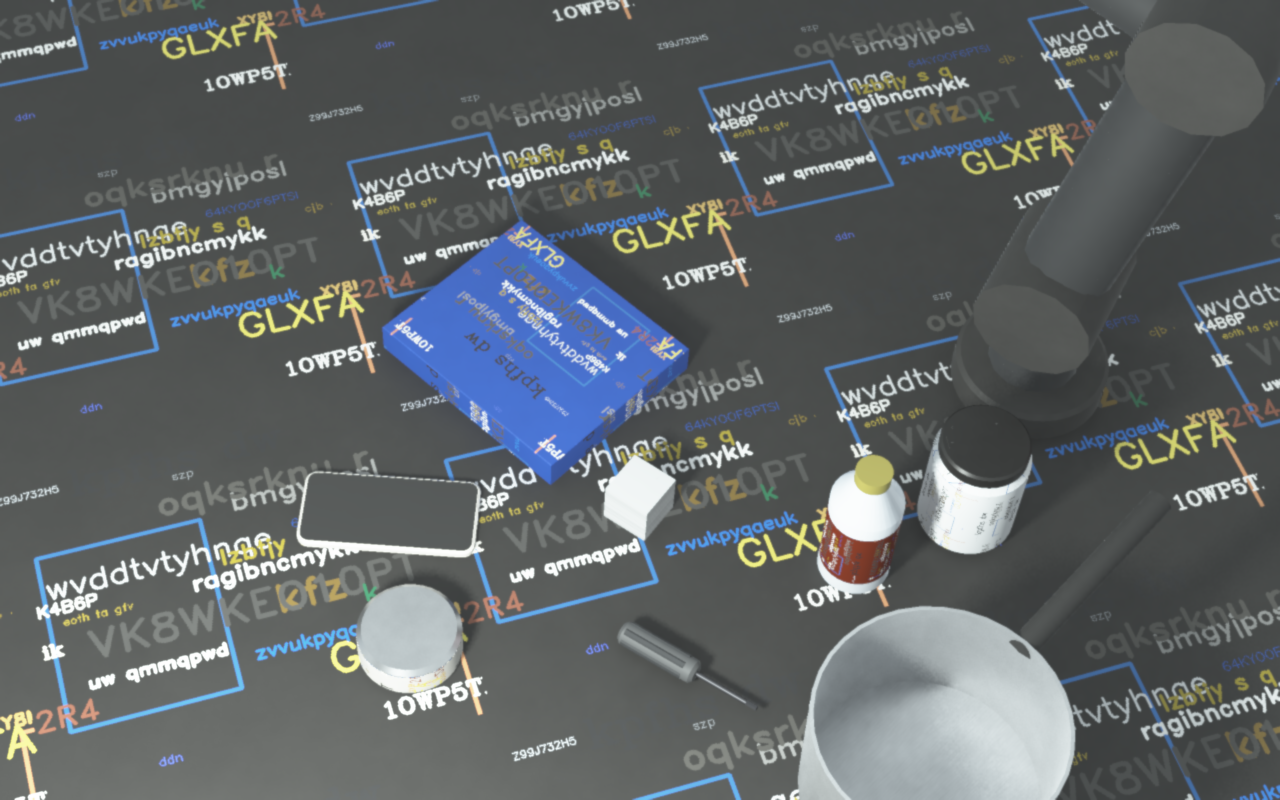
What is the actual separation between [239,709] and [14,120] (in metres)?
0.674

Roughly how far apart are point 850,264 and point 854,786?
0.529m

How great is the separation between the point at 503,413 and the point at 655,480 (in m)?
0.149

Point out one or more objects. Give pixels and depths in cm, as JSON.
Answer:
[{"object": "box", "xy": [535, 350], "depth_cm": 200.7}, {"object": "phone", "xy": [389, 514], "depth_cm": 193.1}]

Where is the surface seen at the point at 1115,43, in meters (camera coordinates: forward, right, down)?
(2.295, 0.475, -0.356)

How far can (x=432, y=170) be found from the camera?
2161 mm

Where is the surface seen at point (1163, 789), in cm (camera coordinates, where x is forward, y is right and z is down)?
(182.5, 41.6, 31.0)

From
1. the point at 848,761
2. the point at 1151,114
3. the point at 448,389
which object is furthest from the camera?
the point at 448,389

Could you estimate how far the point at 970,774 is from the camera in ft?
5.972

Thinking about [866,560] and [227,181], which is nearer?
[866,560]

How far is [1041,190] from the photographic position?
2180 millimetres

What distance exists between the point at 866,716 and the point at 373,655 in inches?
15.66

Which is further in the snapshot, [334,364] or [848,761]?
[334,364]

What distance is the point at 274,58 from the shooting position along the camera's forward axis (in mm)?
2234

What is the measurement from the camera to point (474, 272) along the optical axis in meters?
2.054

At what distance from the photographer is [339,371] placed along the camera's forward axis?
79.64 inches

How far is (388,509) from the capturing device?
1933 millimetres

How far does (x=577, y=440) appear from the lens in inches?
76.96
